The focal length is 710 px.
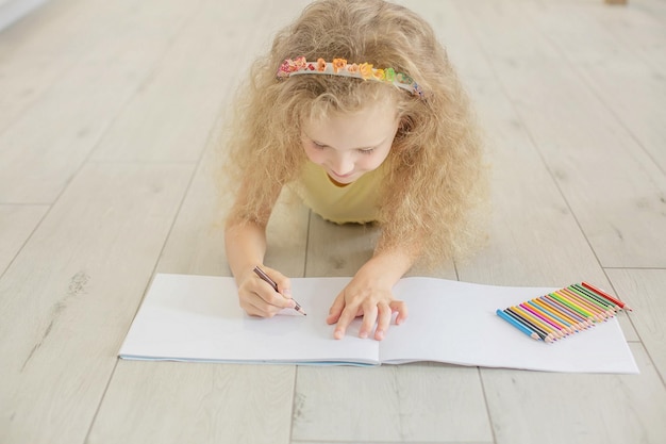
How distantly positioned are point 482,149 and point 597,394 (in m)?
0.52

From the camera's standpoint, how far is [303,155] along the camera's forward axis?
1270mm

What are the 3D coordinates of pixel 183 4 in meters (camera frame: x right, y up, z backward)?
(-0.62, 0.91, -2.98)

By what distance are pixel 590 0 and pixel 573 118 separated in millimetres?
1299

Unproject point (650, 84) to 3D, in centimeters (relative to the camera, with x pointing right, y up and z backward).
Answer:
(95, 41, -214)

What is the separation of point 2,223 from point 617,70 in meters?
1.82

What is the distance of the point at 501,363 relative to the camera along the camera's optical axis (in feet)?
3.51

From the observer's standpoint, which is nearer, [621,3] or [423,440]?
[423,440]

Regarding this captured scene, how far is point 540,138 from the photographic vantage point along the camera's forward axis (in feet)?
5.99

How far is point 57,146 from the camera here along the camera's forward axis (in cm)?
182

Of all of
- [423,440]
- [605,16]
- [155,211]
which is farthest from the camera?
[605,16]

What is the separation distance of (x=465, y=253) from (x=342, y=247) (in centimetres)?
24

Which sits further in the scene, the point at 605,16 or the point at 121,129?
the point at 605,16

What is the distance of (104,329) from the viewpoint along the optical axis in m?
1.17

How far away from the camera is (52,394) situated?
105 cm

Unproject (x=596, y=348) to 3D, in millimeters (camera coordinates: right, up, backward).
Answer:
(403, -194, -1094)

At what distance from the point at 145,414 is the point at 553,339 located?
62 centimetres

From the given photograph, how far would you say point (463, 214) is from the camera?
1.32m

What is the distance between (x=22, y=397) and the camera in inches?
40.9

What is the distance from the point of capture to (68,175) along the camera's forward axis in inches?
66.3

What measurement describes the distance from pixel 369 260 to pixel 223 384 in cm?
37

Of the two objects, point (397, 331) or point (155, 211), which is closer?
point (397, 331)

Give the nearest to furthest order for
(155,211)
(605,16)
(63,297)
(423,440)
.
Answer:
(423,440)
(63,297)
(155,211)
(605,16)
